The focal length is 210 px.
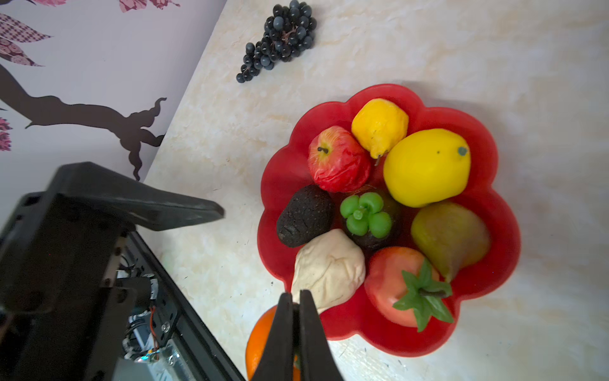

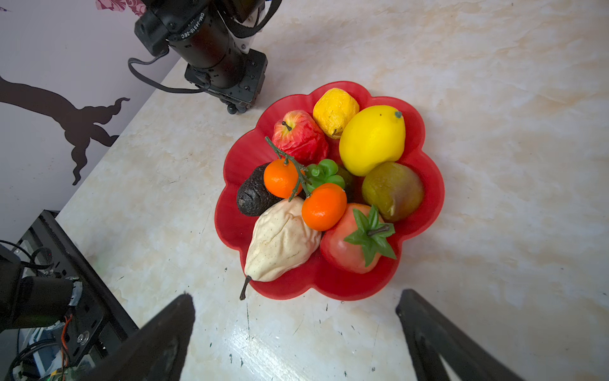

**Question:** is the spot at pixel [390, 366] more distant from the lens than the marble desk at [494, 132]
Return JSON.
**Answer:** {"answer": false}

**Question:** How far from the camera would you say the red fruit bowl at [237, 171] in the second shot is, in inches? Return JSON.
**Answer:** {"answer_in": 11.8}

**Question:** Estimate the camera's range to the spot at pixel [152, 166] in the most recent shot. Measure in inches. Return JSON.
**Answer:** {"answer_in": 17.5}

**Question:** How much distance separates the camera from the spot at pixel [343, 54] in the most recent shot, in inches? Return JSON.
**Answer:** {"answer_in": 15.3}

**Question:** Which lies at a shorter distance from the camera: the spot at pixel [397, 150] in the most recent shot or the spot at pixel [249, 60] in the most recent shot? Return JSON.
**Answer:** {"answer": "spot at pixel [397, 150] in the most recent shot"}

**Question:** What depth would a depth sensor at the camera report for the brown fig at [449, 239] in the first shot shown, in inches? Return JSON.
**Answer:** {"answer_in": 6.3}

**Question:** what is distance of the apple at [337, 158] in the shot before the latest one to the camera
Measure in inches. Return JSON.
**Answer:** {"answer_in": 8.9}

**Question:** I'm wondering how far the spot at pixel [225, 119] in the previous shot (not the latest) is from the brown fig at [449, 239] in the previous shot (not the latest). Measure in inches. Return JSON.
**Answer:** {"answer_in": 17.1}

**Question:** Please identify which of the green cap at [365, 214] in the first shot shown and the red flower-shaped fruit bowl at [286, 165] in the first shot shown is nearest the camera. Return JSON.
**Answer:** {"answer": "green cap"}

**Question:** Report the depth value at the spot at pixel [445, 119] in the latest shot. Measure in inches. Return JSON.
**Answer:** {"answer_in": 10.7}

